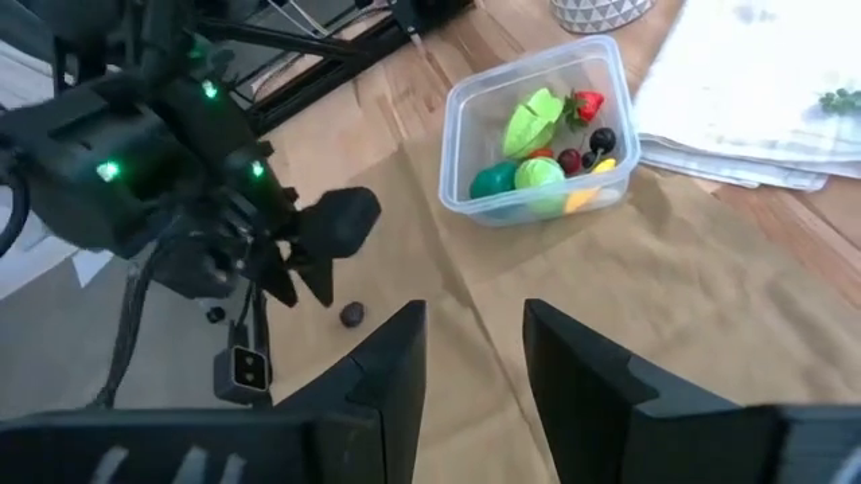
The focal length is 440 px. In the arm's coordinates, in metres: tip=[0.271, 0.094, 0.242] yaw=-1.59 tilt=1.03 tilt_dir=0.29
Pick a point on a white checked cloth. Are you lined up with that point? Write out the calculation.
White checked cloth: pixel (736, 128)
Going straight down, the gripper lands at: (617, 457)
Gap right in the picture ≈ 0.148 m
Gap up in the picture ≈ 0.235 m
Picture right, in the arm's axes = (cos(yaw), sin(yaw)) = (cos(-1.59), sin(-1.59)) = (-0.019, -1.000)
Picture up, in the arm's axes = (-sin(yaw), cos(yaw)) = (1.000, -0.019)
Move = gap right × picture right + gap up × picture up = 0.148 × (-0.019, -1.000) + 0.235 × (1.000, -0.019) = (0.232, -0.152) m
Goal = tip + move = (0.271, 0.094) + (0.232, -0.152) = (0.503, -0.058) m
Distance to move = √(0.232² + (-0.152)²) = 0.277 m
Lined up (within 0.02 m)? 0.277 ≥ 0.02, so no
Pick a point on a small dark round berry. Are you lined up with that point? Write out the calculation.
Small dark round berry: pixel (354, 309)
Going straight down, the gripper lands at: (617, 457)
Gap right in the picture ≈ -0.224 m
Gap up in the picture ≈ 0.148 m
Picture right, in the arm's axes = (cos(yaw), sin(yaw)) = (cos(-1.59), sin(-1.59)) = (-0.019, -1.000)
Picture up, in the arm's axes = (-sin(yaw), cos(yaw)) = (1.000, -0.019)
Move = gap right × picture right + gap up × picture up = -0.224 × (-0.019, -1.000) + 0.148 × (1.000, -0.019) = (0.152, 0.221) m
Goal = tip + move = (0.271, 0.094) + (0.152, 0.221) = (0.423, 0.315) m
Distance to move = √(0.152² + 0.221²) = 0.268 m
Lined up (within 0.02 m)? 0.268 ≥ 0.02, so no
